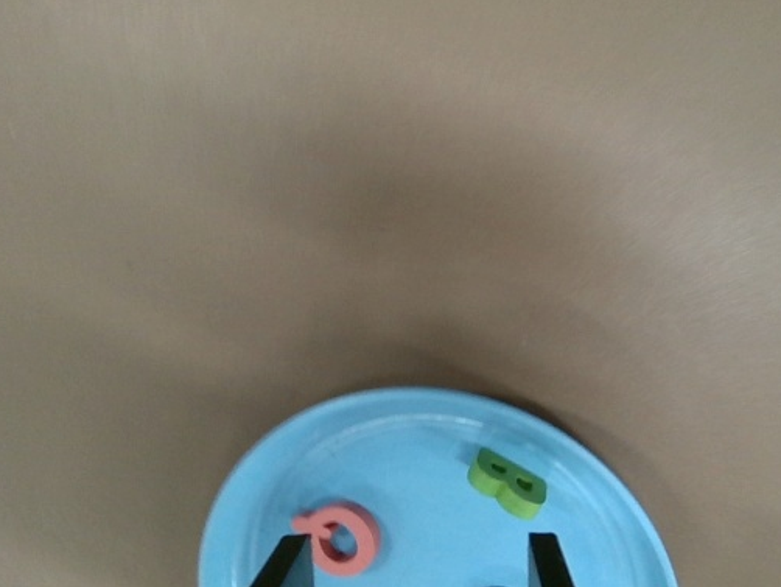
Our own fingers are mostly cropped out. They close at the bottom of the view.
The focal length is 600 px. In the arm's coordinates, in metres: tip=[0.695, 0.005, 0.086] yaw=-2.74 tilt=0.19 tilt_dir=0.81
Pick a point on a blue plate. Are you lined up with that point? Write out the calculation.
Blue plate: at (394, 452)
Going straight down, the gripper lands at: (463, 454)
Offset right in the picture ≈ -0.029 m
Offset up in the picture ≈ -0.001 m
Picture right, in the arm's axes = (cos(yaw), sin(yaw)) = (cos(-2.74), sin(-2.74)) = (-0.920, -0.391)
Picture up, in the arm's axes = (-sin(yaw), cos(yaw)) = (0.391, -0.920)
Move = offset right × picture right + offset up × picture up = -0.029 × (-0.920, -0.391) + (-0.001) × (0.391, -0.920) = (0.026, 0.012) m
Target = tip + move = (0.695, 0.005) + (0.026, 0.012) = (0.721, 0.017) m
Distance to move = √(0.026² + 0.012²) = 0.029 m
Lined up (within 0.02 m)? 0.029 ≥ 0.02, so no
